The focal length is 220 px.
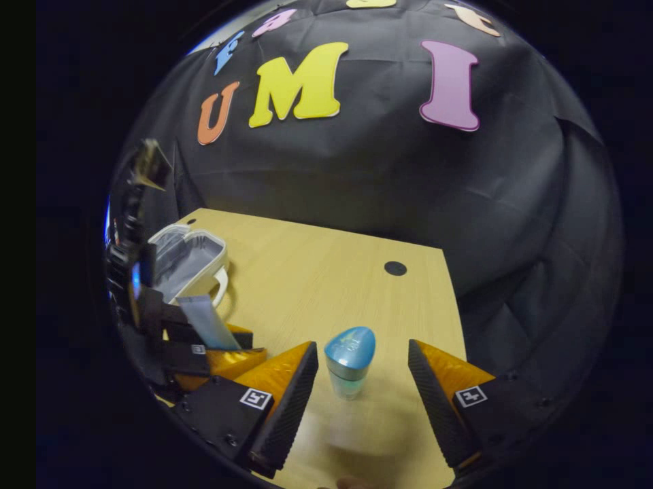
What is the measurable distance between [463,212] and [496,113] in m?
0.372

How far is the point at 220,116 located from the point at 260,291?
2.605 ft

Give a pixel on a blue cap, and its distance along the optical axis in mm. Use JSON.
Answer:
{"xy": [349, 367], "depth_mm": 141}

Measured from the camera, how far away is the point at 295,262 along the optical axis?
53.6cm

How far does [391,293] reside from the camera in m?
0.442

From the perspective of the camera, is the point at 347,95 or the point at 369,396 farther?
the point at 347,95

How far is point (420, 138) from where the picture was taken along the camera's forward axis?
1.513 ft

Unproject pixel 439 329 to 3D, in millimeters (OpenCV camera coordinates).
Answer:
(213, 190, 343)

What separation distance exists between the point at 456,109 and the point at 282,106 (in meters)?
0.505

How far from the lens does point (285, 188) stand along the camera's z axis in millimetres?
686

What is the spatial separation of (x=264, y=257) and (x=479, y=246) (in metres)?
0.654

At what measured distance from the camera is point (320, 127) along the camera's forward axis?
533 millimetres

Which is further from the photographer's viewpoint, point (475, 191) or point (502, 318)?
point (502, 318)

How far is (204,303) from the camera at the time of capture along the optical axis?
0.561 feet

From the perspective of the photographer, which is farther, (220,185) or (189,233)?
(220,185)

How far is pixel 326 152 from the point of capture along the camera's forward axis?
1.869 ft

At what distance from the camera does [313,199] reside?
0.673 metres

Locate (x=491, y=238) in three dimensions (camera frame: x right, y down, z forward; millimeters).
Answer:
(517, -27, 533)
